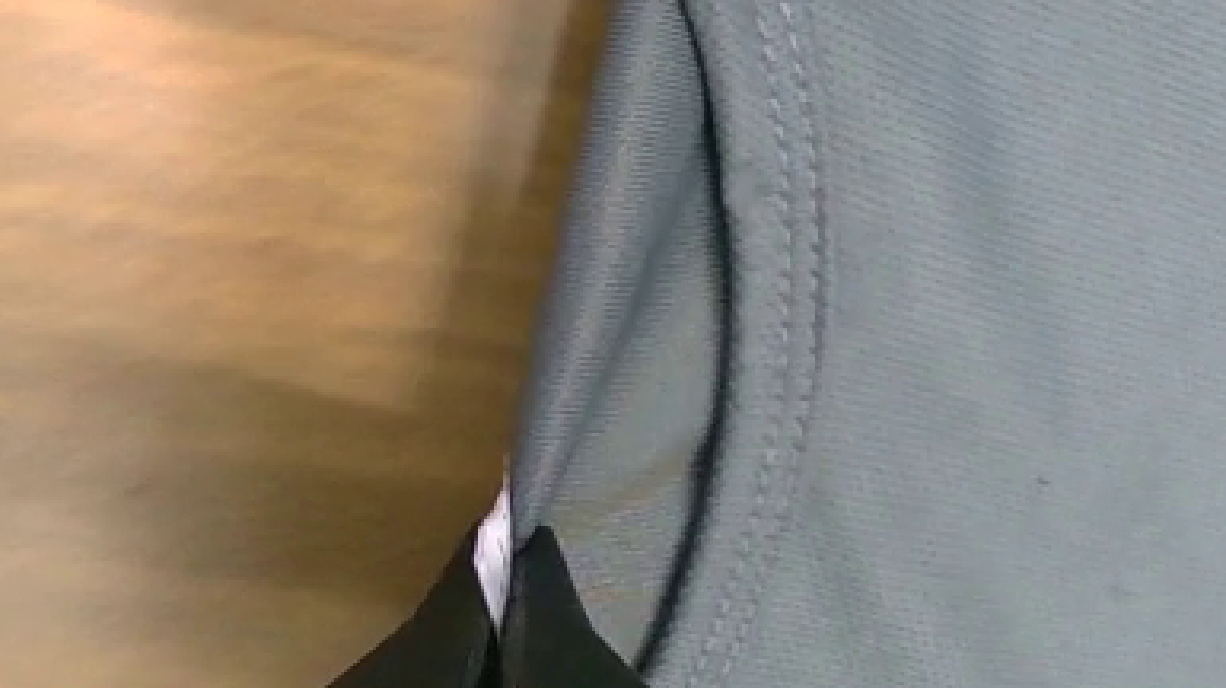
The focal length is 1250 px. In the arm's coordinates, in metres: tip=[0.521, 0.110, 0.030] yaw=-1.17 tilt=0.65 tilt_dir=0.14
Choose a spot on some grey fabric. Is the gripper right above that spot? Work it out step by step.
Grey fabric: at (1074, 189)
Spot straight below the gripper: (501, 534)
Gap right in the image ≈ 0.074 m
Gap up in the image ≈ 0.041 m
Image right, in the arm's axes = (cos(yaw), sin(yaw)) = (cos(-1.17), sin(-1.17)) = (0.390, -0.921)
Image up, in the arm's axes = (-sin(yaw), cos(yaw)) = (0.921, 0.390)
Move = gap right × image right + gap up × image up = 0.074 × (0.390, -0.921) + 0.041 × (0.921, 0.390) = (0.067, -0.052) m
Target = tip + move = (0.521, 0.110) + (0.067, -0.052) = (0.588, 0.058) m
Length of the move = √(0.067² + (-0.052)²) = 0.085 m
Lined up (within 0.02 m)? 0.085 ≥ 0.02, so no
